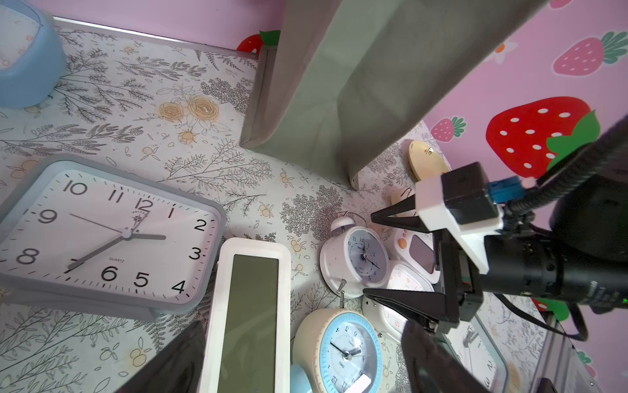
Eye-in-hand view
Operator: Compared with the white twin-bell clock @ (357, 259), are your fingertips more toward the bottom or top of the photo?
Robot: The fingertips are nearer the bottom of the photo than the white twin-bell clock @ (357, 259).
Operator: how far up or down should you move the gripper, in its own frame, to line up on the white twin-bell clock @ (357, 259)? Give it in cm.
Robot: Move 9.7 centimetres down.
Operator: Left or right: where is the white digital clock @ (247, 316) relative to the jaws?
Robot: It's left for the white digital clock @ (247, 316).
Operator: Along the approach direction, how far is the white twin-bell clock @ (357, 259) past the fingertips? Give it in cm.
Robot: Around 15.4 centimetres to go.
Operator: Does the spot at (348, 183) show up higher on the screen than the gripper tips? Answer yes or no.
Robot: Yes.
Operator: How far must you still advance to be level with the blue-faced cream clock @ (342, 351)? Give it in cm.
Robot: Approx. 7.8 centimetres.
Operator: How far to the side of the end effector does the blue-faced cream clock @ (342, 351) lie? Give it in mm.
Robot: Approximately 37 millimetres right.
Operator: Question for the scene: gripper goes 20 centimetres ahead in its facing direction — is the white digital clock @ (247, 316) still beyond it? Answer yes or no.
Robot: No.
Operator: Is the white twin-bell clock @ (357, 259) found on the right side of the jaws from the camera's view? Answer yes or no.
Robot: Yes.
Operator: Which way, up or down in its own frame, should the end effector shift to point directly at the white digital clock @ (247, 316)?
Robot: It's down in the gripper's frame.
